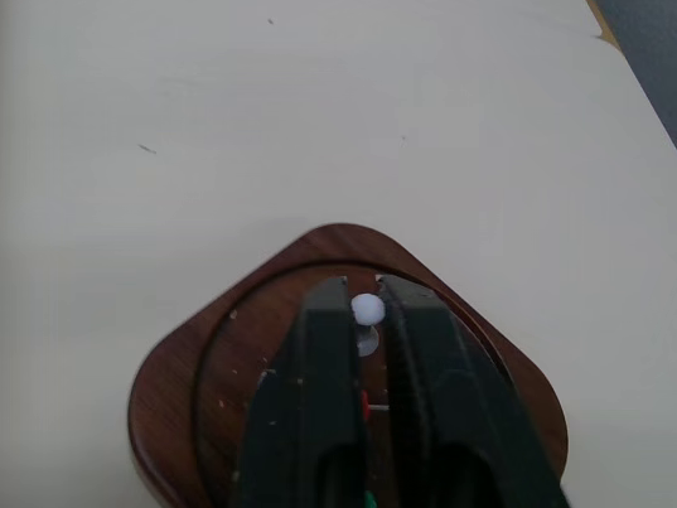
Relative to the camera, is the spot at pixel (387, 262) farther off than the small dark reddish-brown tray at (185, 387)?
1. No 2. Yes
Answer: 2. Yes
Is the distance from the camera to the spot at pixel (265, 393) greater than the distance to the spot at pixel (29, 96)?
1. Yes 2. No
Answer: 2. No
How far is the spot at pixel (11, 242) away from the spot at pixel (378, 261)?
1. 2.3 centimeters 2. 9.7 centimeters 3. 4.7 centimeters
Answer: 2. 9.7 centimeters
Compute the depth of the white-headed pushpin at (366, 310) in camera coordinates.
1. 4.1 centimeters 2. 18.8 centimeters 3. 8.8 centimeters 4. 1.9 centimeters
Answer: 3. 8.8 centimeters
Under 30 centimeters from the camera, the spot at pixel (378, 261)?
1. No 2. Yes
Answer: 2. Yes
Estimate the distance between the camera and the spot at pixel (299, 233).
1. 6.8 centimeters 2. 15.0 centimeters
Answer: 2. 15.0 centimeters
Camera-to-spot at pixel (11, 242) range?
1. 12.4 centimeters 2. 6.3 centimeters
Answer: 1. 12.4 centimeters
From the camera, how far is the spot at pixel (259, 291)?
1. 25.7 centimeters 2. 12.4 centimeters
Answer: 2. 12.4 centimeters
